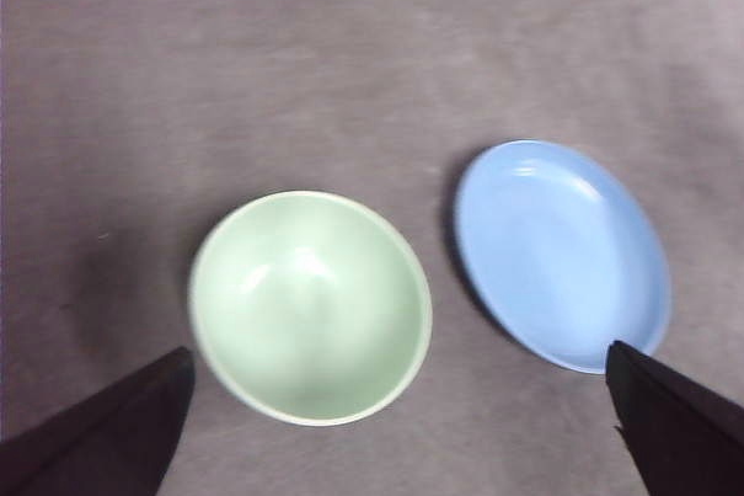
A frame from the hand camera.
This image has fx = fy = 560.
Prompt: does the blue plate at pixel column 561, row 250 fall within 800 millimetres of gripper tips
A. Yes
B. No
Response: A. Yes

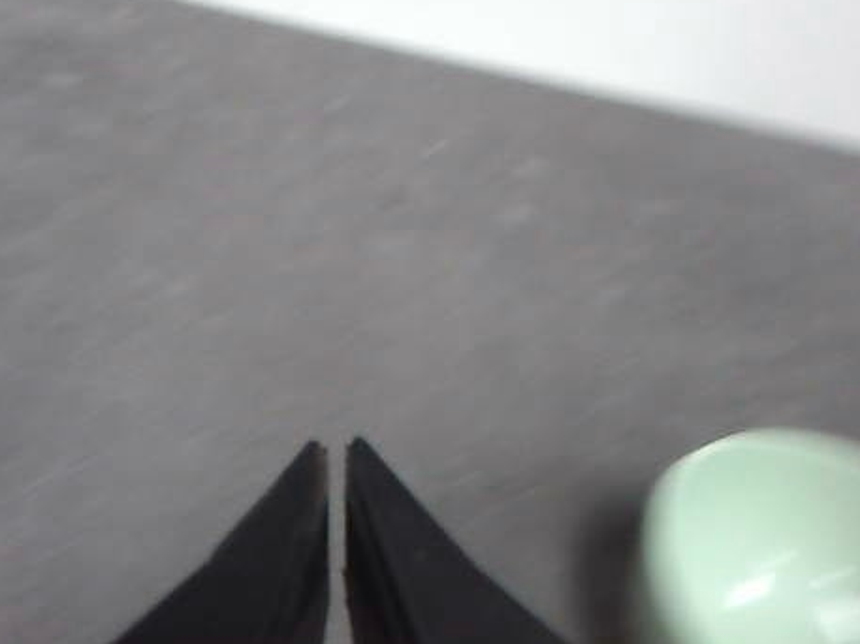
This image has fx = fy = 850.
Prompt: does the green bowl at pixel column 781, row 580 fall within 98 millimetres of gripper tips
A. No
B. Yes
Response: A. No

